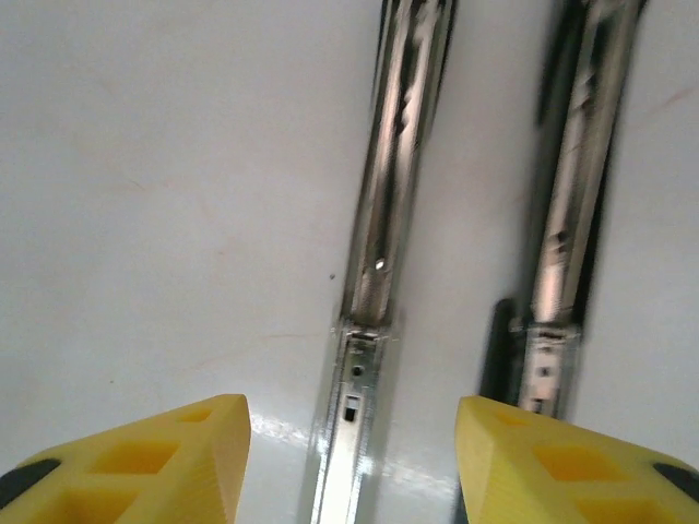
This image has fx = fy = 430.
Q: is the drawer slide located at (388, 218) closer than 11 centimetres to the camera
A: no
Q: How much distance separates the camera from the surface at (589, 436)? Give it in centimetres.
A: Approximately 7.2 centimetres.
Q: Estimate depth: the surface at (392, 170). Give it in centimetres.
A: About 16.4 centimetres.
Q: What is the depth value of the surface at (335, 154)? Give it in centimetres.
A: It's about 19.2 centimetres away.
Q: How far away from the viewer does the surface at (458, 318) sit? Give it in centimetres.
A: It's roughly 19.0 centimetres from the lens.
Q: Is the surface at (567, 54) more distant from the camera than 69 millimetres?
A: yes
